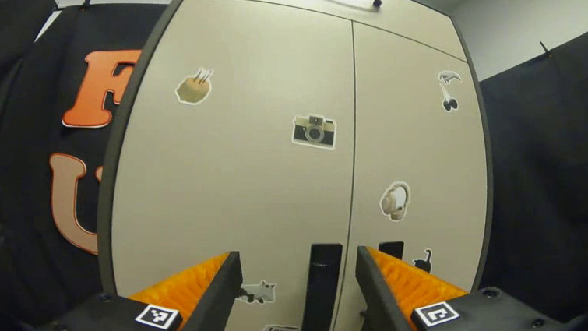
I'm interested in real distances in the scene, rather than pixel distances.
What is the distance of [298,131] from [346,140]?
55 mm

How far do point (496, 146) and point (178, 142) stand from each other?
0.819 metres

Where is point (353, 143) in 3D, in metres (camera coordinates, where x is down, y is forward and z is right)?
(-0.026, 0.266, 0.066)

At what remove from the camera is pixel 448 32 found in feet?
1.190

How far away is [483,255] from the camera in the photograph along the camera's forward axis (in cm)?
27.8

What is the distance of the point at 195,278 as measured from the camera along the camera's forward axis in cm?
11.3

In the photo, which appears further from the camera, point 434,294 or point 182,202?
point 182,202

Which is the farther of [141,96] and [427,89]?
[427,89]

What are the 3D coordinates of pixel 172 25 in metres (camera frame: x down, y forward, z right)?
(-0.198, 0.242, -0.158)

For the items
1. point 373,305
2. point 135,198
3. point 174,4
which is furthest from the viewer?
point 174,4

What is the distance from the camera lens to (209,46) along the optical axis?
0.250m

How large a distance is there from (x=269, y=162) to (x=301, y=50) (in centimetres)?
16.3

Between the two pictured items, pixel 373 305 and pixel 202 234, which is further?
pixel 202 234

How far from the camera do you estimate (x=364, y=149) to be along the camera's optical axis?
26.7 cm

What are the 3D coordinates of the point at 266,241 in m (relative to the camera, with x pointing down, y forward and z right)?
(0.084, 0.232, -0.026)

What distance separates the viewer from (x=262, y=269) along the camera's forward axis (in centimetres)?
22.7

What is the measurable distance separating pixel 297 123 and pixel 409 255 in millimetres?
221

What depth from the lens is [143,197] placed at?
21.0 cm

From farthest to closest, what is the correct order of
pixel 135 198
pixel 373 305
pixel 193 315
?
pixel 135 198
pixel 373 305
pixel 193 315

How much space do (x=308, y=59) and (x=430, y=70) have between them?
0.199 metres

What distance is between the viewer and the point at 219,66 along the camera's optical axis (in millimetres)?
249

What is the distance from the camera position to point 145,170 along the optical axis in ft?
0.702

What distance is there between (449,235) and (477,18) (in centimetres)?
250.9
